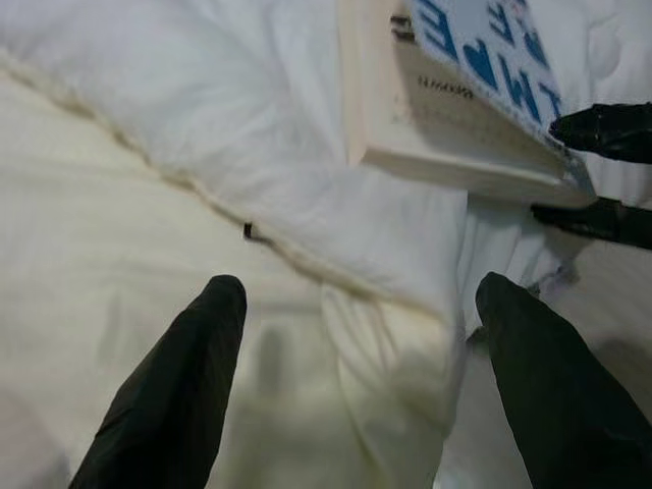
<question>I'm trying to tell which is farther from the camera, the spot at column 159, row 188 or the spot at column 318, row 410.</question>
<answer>the spot at column 159, row 188</answer>
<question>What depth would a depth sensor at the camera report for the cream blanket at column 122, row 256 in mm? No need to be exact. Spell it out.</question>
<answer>one hundred sixty-three millimetres</answer>
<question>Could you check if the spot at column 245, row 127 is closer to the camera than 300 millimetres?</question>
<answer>yes</answer>
